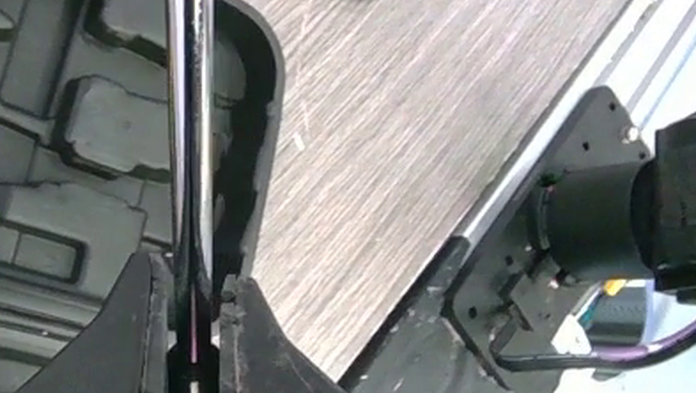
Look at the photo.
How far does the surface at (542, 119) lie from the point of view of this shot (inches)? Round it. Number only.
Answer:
19
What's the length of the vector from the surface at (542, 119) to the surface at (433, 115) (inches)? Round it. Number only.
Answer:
4
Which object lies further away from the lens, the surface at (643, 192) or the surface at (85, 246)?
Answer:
surface at (643, 192)
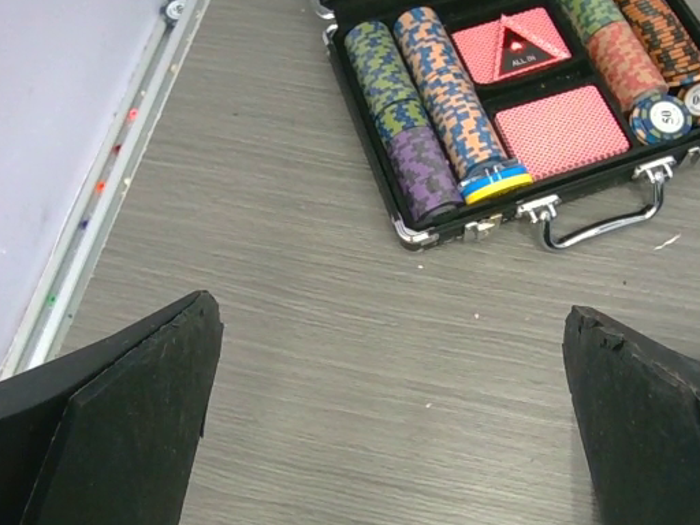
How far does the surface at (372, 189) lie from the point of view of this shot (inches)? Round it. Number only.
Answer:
19
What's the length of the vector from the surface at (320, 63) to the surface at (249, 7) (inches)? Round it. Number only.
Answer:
4
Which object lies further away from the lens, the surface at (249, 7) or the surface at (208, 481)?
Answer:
surface at (249, 7)
